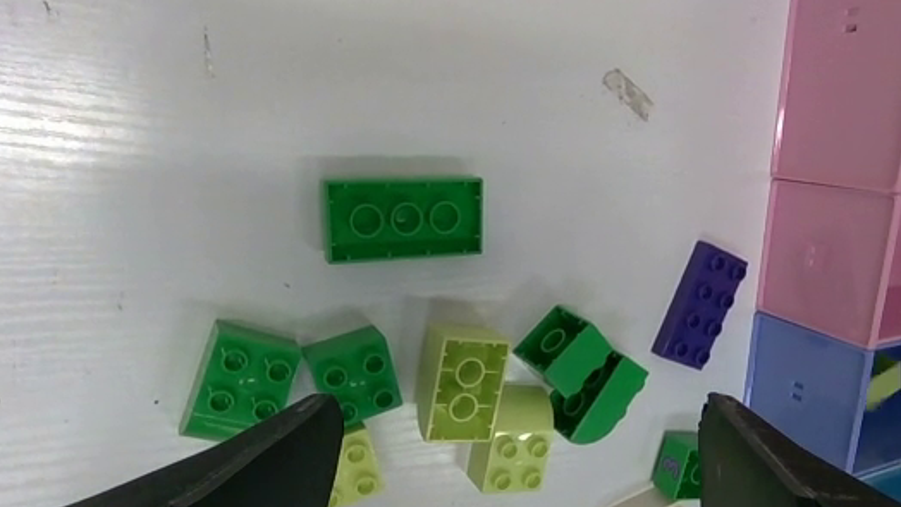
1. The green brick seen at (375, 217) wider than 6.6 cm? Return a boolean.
false
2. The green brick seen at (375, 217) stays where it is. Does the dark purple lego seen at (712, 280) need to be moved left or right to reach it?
left
